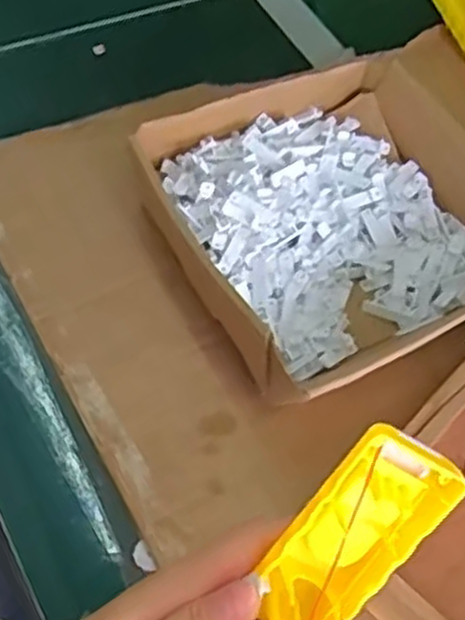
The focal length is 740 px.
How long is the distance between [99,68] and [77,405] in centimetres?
31.4

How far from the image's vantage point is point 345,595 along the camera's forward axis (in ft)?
0.943

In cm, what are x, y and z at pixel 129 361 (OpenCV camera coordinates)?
(-7.0, 3.5, 49.6)

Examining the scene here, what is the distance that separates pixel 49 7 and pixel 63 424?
394 millimetres

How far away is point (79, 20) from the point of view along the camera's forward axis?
2.183 ft

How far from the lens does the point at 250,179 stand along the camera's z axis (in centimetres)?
52.5

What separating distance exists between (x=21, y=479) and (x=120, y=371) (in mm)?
96

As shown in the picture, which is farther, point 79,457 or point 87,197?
point 87,197

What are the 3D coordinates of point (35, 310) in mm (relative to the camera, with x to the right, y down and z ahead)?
(-136, 1, 504)

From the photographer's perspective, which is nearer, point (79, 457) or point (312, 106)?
point (79, 457)

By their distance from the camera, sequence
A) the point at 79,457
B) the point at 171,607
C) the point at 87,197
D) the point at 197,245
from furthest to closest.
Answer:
the point at 87,197, the point at 197,245, the point at 79,457, the point at 171,607

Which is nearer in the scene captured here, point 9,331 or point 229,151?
point 9,331

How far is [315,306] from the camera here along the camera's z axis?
0.503m

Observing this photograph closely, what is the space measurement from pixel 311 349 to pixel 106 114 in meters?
0.272

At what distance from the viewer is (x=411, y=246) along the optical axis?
550 mm

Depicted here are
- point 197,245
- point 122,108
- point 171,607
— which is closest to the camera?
point 171,607

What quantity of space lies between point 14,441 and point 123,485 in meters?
0.075

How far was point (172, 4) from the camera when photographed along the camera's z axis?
0.703 m

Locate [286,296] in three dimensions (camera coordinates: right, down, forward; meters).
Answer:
(0.035, -0.009, 0.496)

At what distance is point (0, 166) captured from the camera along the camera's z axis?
0.566m

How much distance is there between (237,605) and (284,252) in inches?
11.08

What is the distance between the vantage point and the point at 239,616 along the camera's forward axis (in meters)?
0.274

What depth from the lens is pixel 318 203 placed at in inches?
21.29
